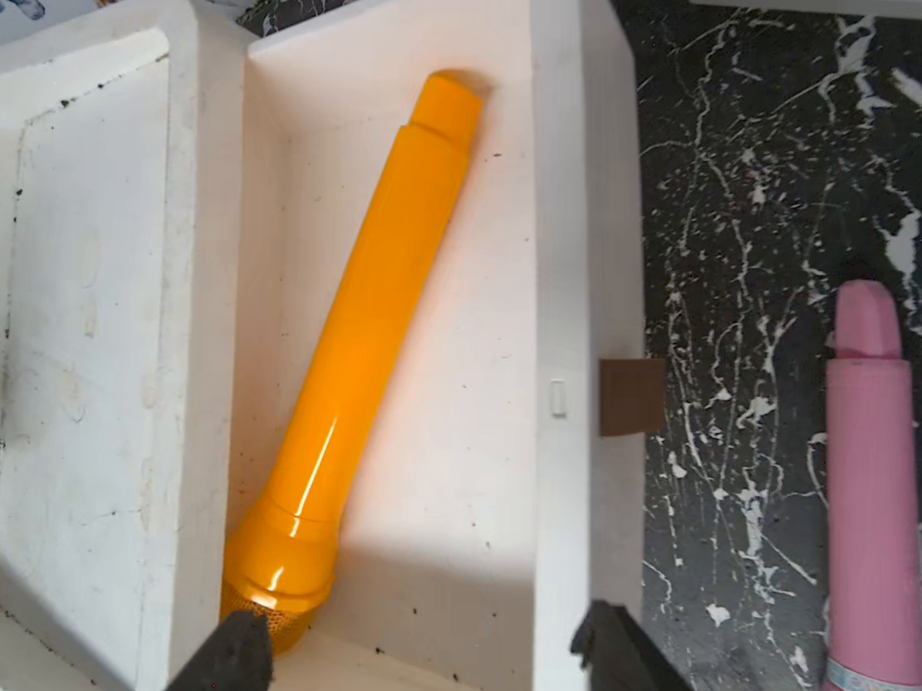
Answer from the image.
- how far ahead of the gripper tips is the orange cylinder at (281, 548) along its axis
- The approach-axis offset between the TCP and the orange cylinder at (281, 548) is 10.2 centimetres.
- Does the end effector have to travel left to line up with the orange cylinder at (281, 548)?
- yes
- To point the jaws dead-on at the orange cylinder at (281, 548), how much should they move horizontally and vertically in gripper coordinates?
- To center the orange cylinder at (281, 548) on the tool axis, the gripper moves 6.1 centimetres to the left and 9.2 centimetres down.
